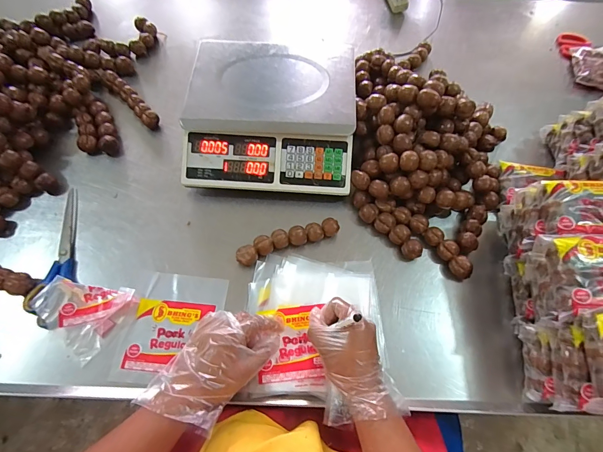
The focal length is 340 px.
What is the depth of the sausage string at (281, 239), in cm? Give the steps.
Edge pixels: (236, 258), (338, 221)
Real span ≈ 19.5 cm
Span in the image = √((338 − 236)² + (258 − 221)²) = 109 px
Distance from the camera = focal length × real span / span in the image = 340 × 19.5 / 109 = 60.8 cm
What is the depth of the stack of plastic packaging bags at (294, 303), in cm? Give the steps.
Edge pixels: (246, 308), (379, 308)
Real span ≈ 21.9 cm
Span in the image = 379 − 246 = 133 px
Distance from the camera = focal length × real span / span in the image = 340 × 21.9 / 133 = 56.0 cm
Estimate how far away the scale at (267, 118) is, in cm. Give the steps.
Edge pixels: (179, 118), (355, 117)
Real span ≈ 35.6 cm
Span in the image = √((355 − 179)² + (118 − 117)²) = 176 px
Distance from the camera = focal length × real span / span in the image = 340 × 35.6 / 176 = 68.8 cm
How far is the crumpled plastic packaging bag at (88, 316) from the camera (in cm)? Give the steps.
Edge pixels: (134, 289), (71, 354)
Real span ≈ 14.8 cm
Span in the image = √((134 − 71)² + (354 − 289)²) = 91 px
Distance from the camera = focal length × real span / span in the image = 340 × 14.8 / 91 = 55.3 cm
